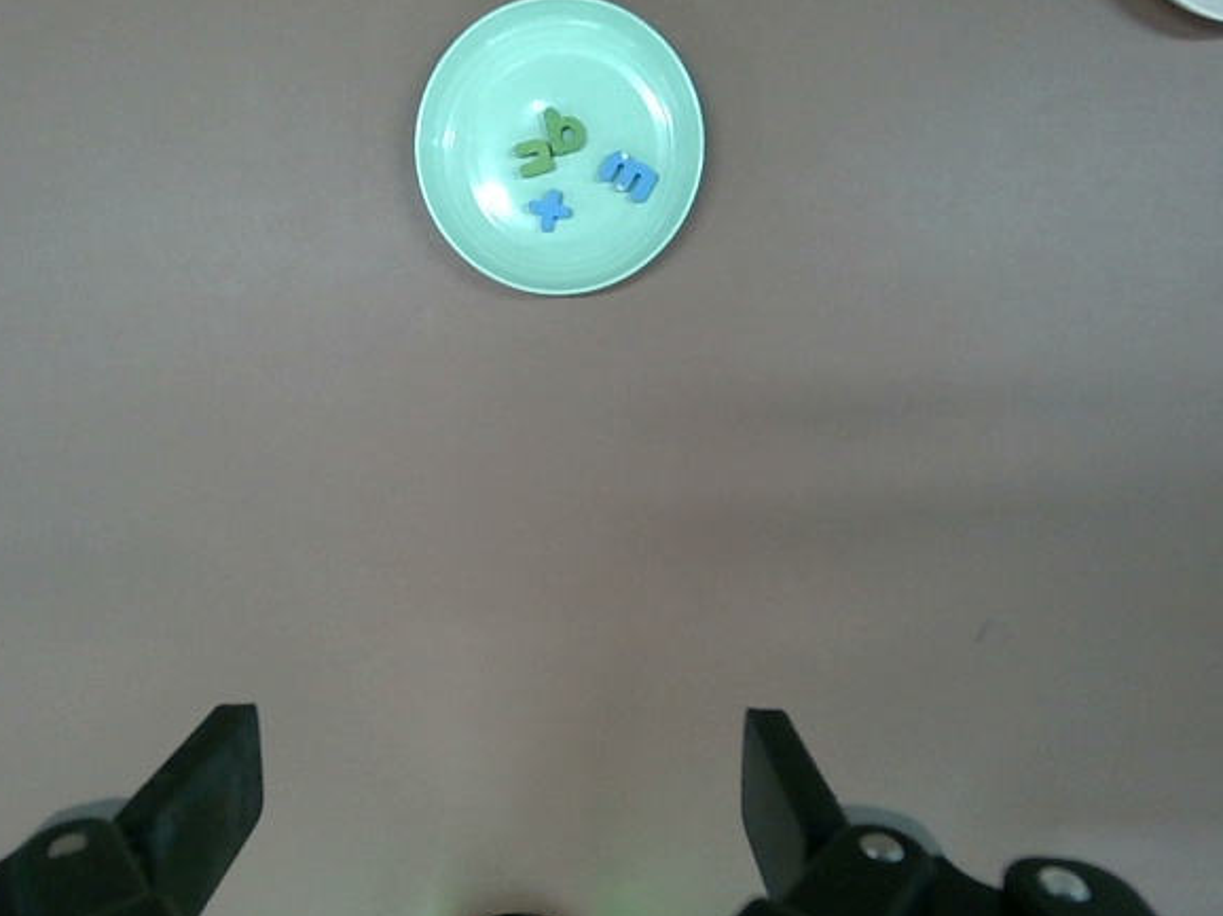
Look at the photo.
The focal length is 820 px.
Give your best guess for how wide the plate at pixel (557, 130) is.
A. 382 millimetres B. 734 millimetres C. 199 millimetres
C
what's the real distance the blue m-shaped letter at pixel (618, 170) to the plate at pixel (557, 130)
A. 52 millimetres B. 93 millimetres C. 29 millimetres D. 167 millimetres
A
